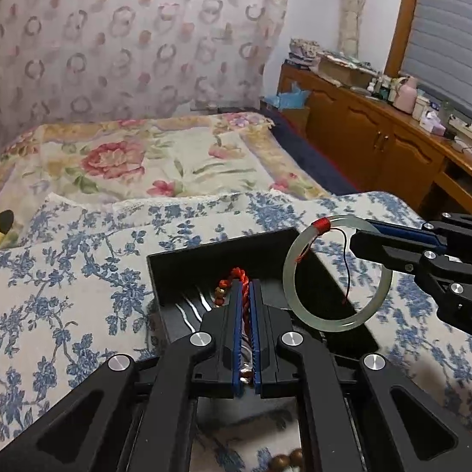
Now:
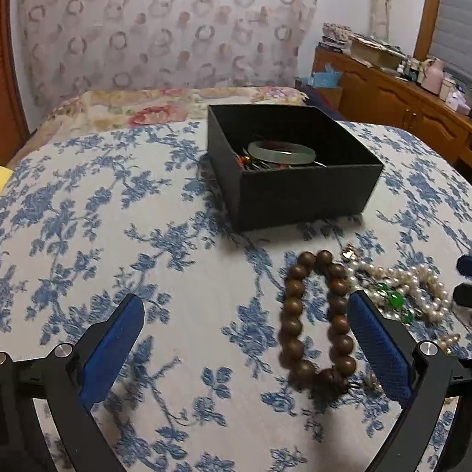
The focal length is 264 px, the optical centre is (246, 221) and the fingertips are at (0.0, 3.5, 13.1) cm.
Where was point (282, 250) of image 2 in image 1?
[254, 448]
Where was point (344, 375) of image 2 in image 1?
out of view
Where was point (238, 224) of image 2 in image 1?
[204, 424]
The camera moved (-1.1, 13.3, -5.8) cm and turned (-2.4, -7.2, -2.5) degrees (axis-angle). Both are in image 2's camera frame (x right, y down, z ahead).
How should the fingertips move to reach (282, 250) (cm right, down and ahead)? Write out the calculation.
In image 1: (254, 448)
Lens distortion: too large to triangulate
Depth by eye ≈ 19.8 cm
Right of the camera = (x − centre x) × depth / focal length = (282 − 246) × 19.8 / 264 = 2.7 cm
Down from the camera = (y − centre y) × depth / focal length = (250 − 221) × 19.8 / 264 = 2.2 cm
From the fingertips = (right, down, depth) − fingertips = (2.7, 2.2, 19.8) − (0.0, 3.5, 13.1) = (2.7, -1.3, 6.7) cm
Would the fingertips close on that exact spot? no
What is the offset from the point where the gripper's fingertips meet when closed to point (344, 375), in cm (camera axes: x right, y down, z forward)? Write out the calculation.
In image 1: out of view, so can't triangulate
Depth by eye ≈ 12.2 cm
Right of the camera ≈ 5.5 cm
Down from the camera ≈ 8.6 cm
From the fingertips = (right, down, depth) − fingertips = (5.5, 8.6, 12.2) − (0.0, 3.5, 13.1) = (5.5, 5.1, -0.9) cm
Would the fingertips close on that exact spot? no
